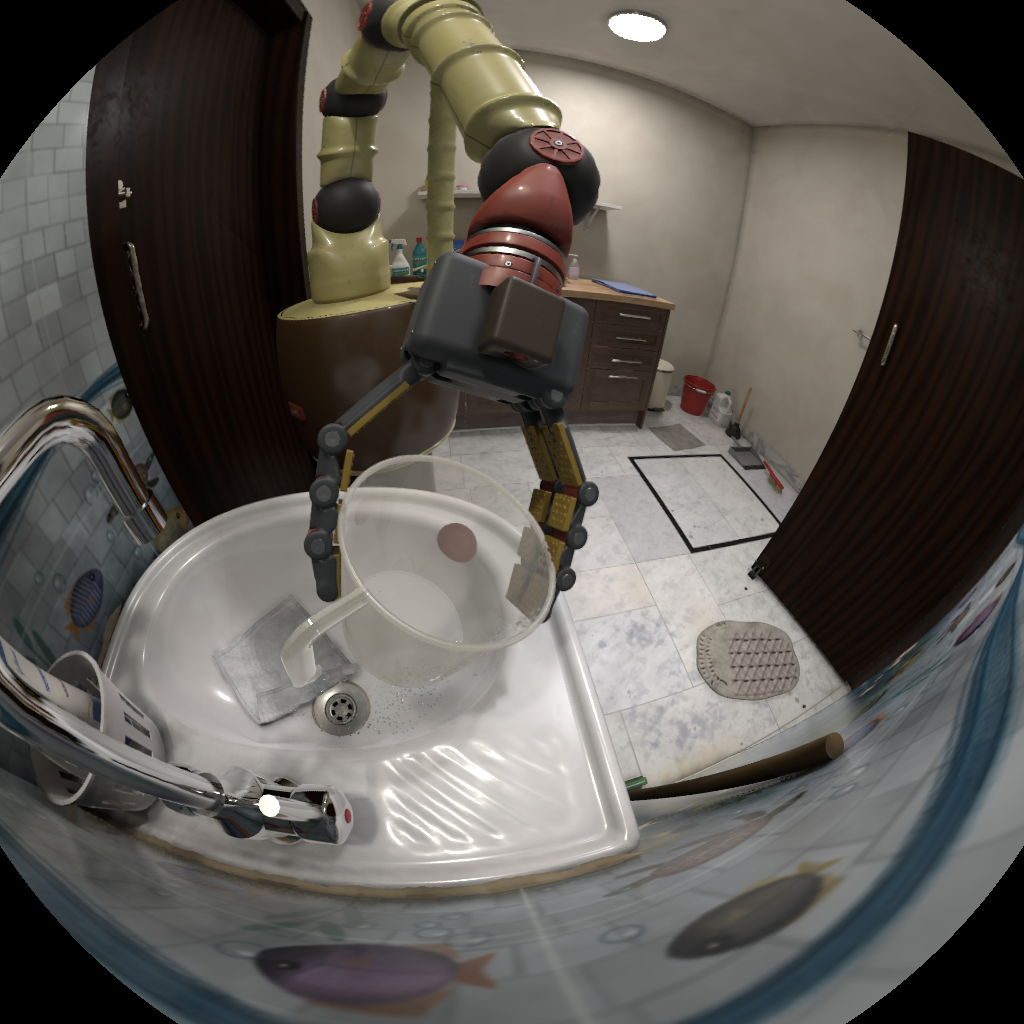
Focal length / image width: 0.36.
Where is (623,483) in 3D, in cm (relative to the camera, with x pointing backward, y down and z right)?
(-194.6, -15.6, 60.9)

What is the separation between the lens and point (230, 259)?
1.876 ft

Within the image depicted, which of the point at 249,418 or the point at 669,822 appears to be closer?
the point at 669,822

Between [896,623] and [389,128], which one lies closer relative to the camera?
[896,623]

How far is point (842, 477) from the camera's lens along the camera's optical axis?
38.75 inches

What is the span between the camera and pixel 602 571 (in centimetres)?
149.6

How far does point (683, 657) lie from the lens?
1.199 metres

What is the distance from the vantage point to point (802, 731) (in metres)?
0.426

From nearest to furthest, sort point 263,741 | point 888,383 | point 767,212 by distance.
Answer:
point 263,741 < point 888,383 < point 767,212

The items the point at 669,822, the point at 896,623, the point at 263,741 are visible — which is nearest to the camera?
the point at 669,822

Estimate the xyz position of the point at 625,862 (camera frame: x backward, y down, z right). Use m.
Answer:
(-0.148, 0.219, 0.071)

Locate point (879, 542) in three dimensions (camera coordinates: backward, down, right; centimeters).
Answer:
(-86.5, 11.2, 134.4)

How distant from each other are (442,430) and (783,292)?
8.682ft

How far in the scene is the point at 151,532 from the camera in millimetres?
112

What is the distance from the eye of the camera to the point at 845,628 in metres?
1.029

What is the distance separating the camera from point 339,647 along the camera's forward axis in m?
0.394

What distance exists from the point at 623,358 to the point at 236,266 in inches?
78.97

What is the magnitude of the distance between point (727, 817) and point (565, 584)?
21.1 centimetres

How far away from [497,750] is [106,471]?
28.2cm

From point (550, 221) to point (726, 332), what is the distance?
10.452ft

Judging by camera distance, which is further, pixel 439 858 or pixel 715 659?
pixel 715 659

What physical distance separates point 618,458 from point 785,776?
6.733 ft

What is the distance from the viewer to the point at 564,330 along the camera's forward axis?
179 mm
